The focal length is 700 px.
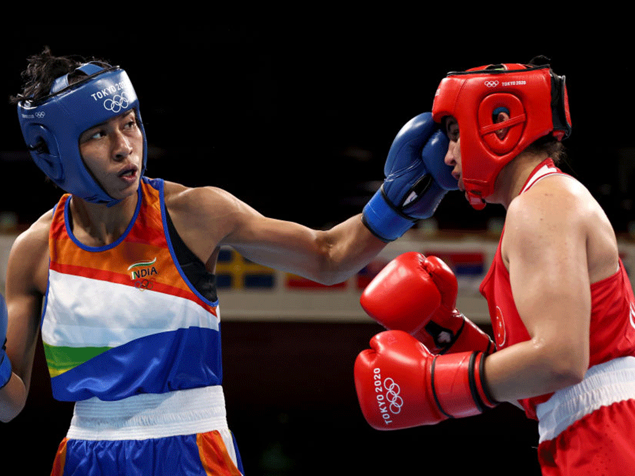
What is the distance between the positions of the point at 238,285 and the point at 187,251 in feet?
11.0

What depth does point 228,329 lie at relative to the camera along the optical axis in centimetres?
615

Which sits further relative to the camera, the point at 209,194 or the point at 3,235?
the point at 3,235

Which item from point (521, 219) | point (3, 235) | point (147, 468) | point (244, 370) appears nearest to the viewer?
point (521, 219)

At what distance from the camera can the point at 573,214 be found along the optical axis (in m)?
1.60

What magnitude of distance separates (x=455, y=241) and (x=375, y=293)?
351cm

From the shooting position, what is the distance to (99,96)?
208cm

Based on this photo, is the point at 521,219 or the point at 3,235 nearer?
the point at 521,219

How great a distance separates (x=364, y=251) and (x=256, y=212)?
0.39 metres

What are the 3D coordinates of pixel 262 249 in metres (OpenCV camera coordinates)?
(-0.18, 0.04, 2.31)

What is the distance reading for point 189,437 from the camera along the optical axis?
1.99 meters

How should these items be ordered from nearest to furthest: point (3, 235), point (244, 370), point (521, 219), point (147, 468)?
point (521, 219) → point (147, 468) → point (3, 235) → point (244, 370)

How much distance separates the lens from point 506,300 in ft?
5.73

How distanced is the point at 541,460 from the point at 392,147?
1.15 meters

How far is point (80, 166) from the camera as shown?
81.5 inches

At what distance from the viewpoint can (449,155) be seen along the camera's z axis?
2046 mm

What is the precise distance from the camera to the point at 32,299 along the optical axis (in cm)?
229

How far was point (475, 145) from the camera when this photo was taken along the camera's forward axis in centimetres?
186

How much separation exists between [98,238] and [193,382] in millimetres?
559

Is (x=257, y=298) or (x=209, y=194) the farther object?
(x=257, y=298)

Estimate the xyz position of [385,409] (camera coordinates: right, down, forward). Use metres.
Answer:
(0.17, 0.44, 1.80)

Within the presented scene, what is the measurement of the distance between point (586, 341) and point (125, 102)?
1460 millimetres

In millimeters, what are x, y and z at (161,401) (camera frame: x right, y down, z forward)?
(-451, 473, 2013)
